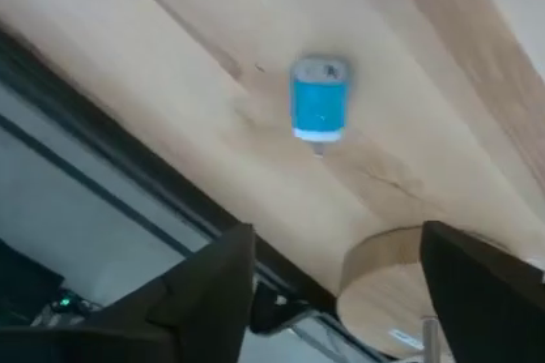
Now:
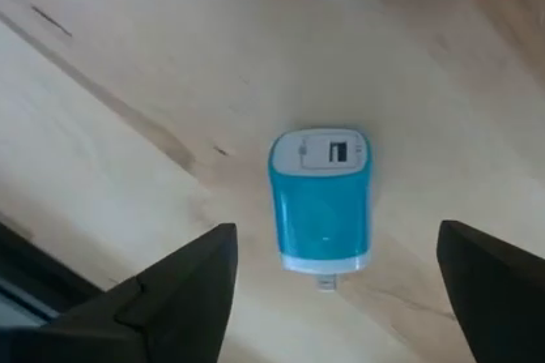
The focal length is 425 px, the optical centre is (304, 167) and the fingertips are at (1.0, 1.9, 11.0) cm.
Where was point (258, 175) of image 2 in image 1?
[280, 84]
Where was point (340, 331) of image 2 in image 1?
[323, 193]
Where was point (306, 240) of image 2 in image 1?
[309, 119]
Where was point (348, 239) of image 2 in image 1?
[333, 120]
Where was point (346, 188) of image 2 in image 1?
[333, 92]
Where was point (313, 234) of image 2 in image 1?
[314, 115]
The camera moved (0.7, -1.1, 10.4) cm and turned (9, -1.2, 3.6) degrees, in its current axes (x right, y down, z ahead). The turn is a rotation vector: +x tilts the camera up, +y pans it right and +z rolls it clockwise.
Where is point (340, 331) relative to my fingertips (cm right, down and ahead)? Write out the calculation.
Same point in image 1: (323, 193)
Lens distortion: small
With the camera's turn undone = (323, 193) rotated by (-9, 1.2, -3.6) degrees = (336, 260)
Parallax in y = 260 - 331 = -71 px
Pixels from centre = 260 - 167 = 93 px
Depth = (focal length · move down - pixels from centre · move ahead) / parallax = (425 · (-1.1) - 93 · 10.4) / (-71) = (-467.5 - 967.2) / (-71) = -1434.7 / (-71) = 20.2 cm
Right of the camera = (x - centre x) · depth / focal length = (340 - 304) · 20.2 / 425 = 1.7 cm
Down from the camera = (y - centre y) · depth / focal length = (331 - 167) · 20.2 / 425 = 7.8 cm
From the fingertips = (right, down, depth) - fingertips = (1.7, 7.8, 20.2) - (1.0, 1.9, 11.0) = (0.7, 5.9, 9.2) cm
Between the fingers? no
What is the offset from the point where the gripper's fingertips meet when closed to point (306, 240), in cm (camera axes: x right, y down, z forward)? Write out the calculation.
Same point in image 1: (309, 119)
Lens distortion: small
With the camera's turn undone = (309, 119) rotated by (-9, 1.2, -3.6) degrees = (317, 185)
Parallax in y = 185 - 240 = -55 px
Pixels from centre = 185 - 167 = 18 px
Depth = (focal length · move down - pixels from centre · move ahead) / parallax = (425 · (-1.1) - 18 · 10.4) / (-55) = (-467.5 - 187.2) / (-55) = -654.7 / (-55) = 11.9 cm
Right of the camera = (x - centre x) · depth / focal length = (306 - 304) · 11.9 / 425 = 0.1 cm
Down from the camera = (y - centre y) · depth / focal length = (240 - 167) · 11.9 / 425 = 2.0 cm
From the fingertips = (right, down, depth) - fingertips = (0.1, 2.0, 11.9) - (1.0, 1.9, 11.0) = (-0.9, 0.1, 0.9) cm
Between the fingers? maybe
